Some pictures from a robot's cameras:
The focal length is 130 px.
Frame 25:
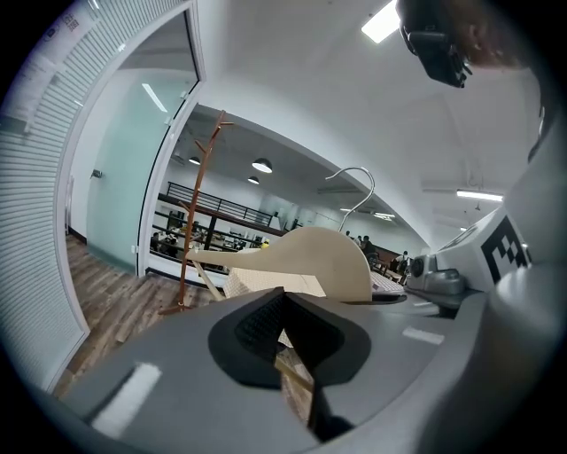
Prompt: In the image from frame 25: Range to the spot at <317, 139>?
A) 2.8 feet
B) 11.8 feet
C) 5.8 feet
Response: C)

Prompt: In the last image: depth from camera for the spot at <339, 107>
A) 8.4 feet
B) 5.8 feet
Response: B)

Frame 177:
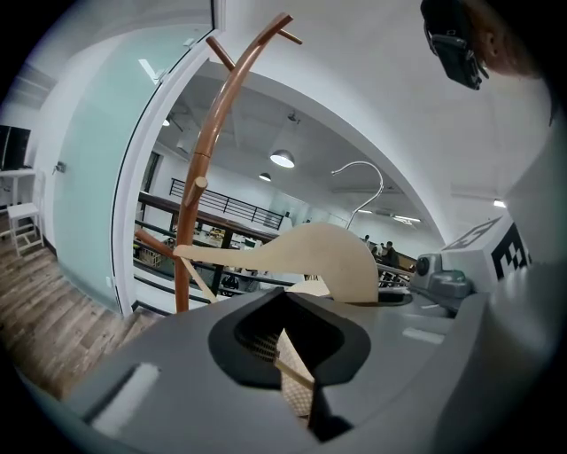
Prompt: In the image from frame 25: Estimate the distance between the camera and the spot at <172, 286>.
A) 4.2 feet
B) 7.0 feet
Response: A)

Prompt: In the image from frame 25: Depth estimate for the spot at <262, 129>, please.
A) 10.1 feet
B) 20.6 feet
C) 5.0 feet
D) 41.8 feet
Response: C)

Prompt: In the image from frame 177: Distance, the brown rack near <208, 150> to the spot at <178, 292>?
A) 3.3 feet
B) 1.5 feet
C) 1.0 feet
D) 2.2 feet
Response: C)

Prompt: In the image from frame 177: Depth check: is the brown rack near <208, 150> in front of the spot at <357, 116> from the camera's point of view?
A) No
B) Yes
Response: B)

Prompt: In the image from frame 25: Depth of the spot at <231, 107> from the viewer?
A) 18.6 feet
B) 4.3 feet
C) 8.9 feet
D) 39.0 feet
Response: B)

